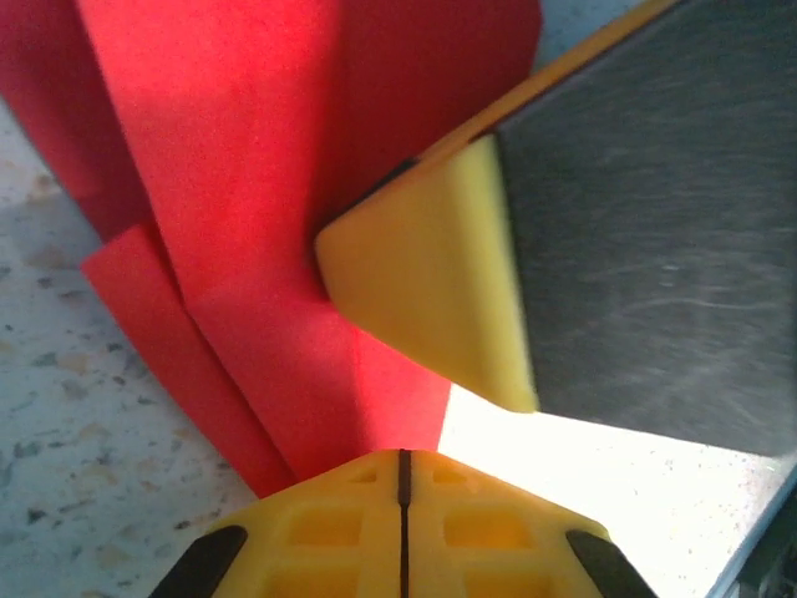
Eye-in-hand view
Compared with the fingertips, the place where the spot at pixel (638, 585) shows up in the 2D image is lower.
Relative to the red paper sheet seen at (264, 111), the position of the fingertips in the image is lower.
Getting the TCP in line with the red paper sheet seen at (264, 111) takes 2.2 centimeters left and 6.5 centimeters up.
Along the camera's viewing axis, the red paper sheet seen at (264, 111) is 7.4 centimeters out.
